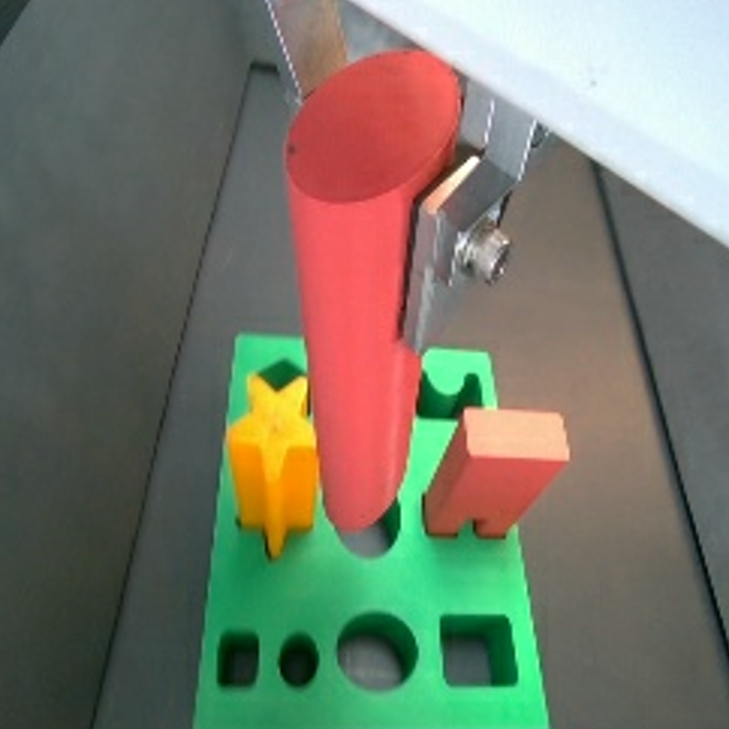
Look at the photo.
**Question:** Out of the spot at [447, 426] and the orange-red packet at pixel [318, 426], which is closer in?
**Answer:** I don't see any orange-red packet in this image.

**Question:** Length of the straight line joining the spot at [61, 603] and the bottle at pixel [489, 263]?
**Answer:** I can't see the bottle here.

